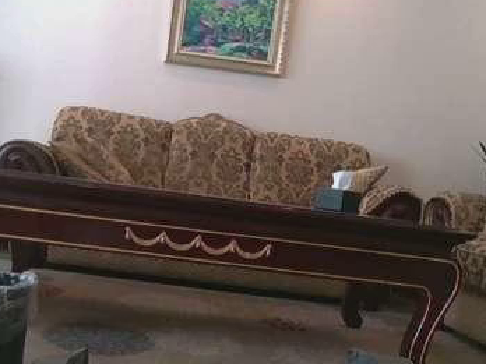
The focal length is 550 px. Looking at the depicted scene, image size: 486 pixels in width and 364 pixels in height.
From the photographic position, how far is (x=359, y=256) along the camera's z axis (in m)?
1.697

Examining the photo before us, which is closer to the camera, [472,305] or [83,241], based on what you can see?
[83,241]

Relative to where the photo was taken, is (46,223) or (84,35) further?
(84,35)

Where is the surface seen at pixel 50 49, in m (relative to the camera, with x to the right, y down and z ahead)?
(-1.283, -0.883, 3.619)

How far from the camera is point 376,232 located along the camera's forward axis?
66.82 inches

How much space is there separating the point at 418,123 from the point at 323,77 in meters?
0.720

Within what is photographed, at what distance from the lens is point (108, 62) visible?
12.005ft

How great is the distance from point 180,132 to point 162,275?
1038 millimetres

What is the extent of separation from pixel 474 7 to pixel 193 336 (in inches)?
124.78

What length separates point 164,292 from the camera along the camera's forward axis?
257.1cm

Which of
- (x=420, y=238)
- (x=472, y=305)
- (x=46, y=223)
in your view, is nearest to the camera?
(x=46, y=223)

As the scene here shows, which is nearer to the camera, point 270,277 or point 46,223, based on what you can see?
point 46,223

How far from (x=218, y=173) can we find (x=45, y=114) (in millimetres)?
1255

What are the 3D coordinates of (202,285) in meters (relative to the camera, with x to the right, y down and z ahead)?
(-0.211, 0.540, 2.811)

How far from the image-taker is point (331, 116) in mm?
3810

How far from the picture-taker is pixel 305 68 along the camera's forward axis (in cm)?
379.6

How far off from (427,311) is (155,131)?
215.6cm

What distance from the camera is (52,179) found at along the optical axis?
4.985ft

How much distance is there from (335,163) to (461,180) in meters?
1.027

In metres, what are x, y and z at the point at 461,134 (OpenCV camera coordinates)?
(1.475, -0.313, 3.895)

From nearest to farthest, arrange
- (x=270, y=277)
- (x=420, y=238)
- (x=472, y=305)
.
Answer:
(x=420, y=238) < (x=472, y=305) < (x=270, y=277)

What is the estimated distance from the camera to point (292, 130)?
3780mm

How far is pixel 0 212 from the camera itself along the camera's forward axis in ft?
5.174
